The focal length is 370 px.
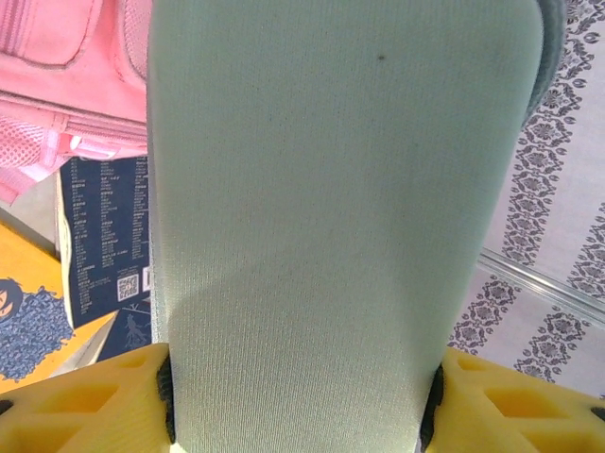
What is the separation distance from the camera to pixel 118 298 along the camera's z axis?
15.38 inches

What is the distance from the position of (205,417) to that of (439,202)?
0.064m

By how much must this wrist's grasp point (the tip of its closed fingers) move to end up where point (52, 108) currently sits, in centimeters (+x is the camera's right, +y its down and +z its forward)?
(-14.9, -10.8, 13.0)

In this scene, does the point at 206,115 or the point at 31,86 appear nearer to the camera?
the point at 206,115

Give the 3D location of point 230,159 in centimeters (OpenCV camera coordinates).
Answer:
(-1.1, -1.2, 6.1)

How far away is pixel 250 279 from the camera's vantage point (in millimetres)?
68

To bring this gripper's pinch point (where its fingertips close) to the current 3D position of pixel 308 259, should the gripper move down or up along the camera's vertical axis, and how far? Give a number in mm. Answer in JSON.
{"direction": "up", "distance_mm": 29}

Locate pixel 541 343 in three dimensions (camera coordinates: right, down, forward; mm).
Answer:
(505, 236, 758)

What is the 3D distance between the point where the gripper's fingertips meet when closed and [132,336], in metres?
0.396

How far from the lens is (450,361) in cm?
8.1

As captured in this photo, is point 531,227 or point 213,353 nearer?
point 213,353

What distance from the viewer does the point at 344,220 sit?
0.064 meters

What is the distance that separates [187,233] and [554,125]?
2.041ft

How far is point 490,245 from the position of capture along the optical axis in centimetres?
86.3

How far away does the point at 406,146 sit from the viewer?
0.060 m

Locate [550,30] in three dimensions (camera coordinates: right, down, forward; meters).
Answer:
(0.042, -0.033, 0.061)

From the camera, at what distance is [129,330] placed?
422 mm

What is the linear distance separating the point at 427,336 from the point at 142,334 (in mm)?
432

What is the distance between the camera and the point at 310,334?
72 mm

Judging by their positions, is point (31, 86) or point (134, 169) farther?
point (134, 169)

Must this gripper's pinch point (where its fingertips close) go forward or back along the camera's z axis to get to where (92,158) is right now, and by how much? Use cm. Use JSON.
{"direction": "forward", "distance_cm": 20.2}

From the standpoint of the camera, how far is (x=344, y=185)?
0.062 metres

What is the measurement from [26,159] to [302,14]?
0.908 feet

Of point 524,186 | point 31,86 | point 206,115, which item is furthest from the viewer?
point 524,186

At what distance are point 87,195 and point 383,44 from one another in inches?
13.50

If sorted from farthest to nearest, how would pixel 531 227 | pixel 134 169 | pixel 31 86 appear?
pixel 531 227, pixel 134 169, pixel 31 86
